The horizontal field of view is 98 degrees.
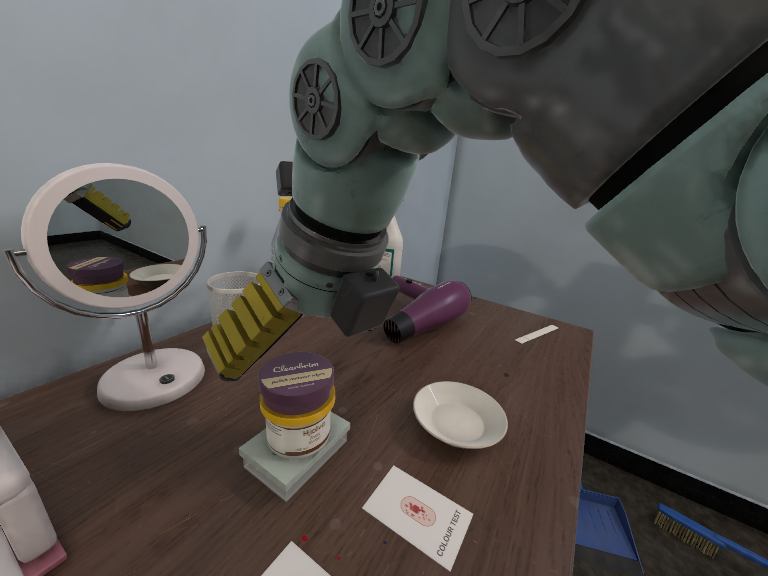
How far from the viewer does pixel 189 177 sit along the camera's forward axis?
50.5 cm

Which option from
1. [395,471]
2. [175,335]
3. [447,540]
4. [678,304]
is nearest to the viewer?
[678,304]

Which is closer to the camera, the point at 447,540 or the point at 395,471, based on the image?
the point at 447,540

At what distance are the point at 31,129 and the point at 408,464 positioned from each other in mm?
539

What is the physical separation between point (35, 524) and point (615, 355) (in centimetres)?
146.1

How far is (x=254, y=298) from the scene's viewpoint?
21.8 centimetres

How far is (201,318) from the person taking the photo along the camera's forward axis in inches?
22.97

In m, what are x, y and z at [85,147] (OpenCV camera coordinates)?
(-0.358, -0.169, 0.398)

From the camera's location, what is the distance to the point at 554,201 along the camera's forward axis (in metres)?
1.179

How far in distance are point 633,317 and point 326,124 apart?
134.7 centimetres

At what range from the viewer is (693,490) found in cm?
117.7

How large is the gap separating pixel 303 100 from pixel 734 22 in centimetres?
14.0

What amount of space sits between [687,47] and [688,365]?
142.7cm

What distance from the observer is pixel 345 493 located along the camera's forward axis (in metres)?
0.309

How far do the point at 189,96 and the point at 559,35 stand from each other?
551 millimetres

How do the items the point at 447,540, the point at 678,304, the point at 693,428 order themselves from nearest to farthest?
the point at 678,304, the point at 447,540, the point at 693,428

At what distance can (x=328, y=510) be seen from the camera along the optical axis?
11.54 inches

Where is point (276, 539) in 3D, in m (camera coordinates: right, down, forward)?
(-0.087, 0.204, 0.268)

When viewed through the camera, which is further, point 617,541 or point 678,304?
point 617,541

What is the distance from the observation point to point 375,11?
11.1 centimetres

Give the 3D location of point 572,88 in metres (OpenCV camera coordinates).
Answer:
(0.049, -0.052, 0.087)

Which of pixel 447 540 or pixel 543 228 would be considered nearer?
pixel 447 540

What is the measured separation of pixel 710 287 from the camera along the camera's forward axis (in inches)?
3.53
